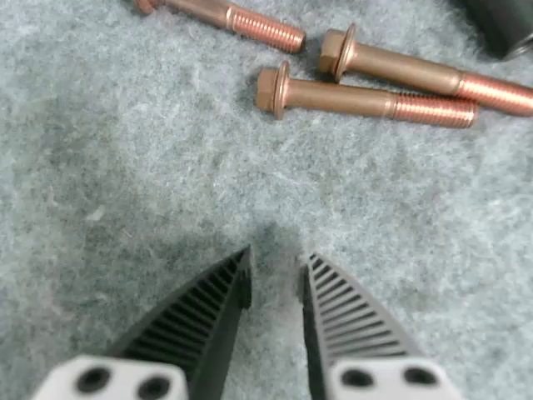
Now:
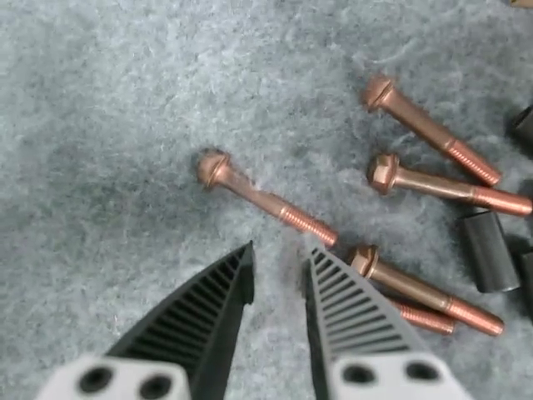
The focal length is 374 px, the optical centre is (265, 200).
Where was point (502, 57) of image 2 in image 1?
out of view
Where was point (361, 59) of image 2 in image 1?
out of view
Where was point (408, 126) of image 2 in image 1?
out of view
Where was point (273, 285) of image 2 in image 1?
[234, 117]
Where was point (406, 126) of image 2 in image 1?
out of view
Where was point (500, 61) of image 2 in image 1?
out of view
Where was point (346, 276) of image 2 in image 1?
on the gripper
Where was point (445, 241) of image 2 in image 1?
[446, 13]
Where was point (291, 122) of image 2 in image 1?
out of view
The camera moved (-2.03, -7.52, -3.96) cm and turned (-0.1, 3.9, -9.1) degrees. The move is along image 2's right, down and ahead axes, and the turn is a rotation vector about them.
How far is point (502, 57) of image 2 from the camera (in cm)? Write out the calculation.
Match in image 1: out of view, so can't triangulate
Depth ≈ 18.3 cm
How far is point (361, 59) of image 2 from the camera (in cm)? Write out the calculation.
Match in image 1: out of view, so can't triangulate
Depth ≈ 18.9 cm
